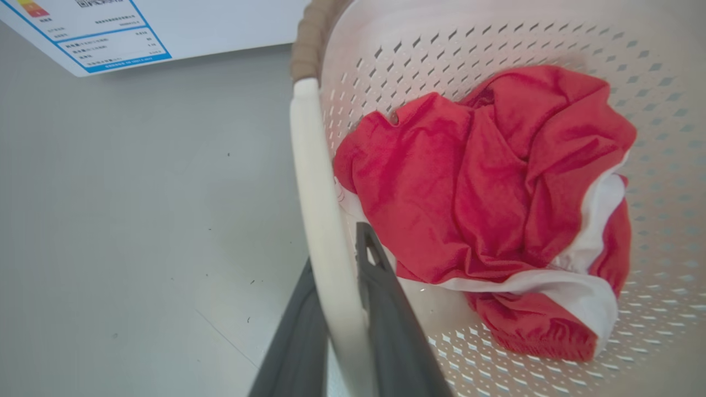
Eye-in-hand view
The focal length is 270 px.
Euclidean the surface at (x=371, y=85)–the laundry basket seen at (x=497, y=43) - 4.0 inches
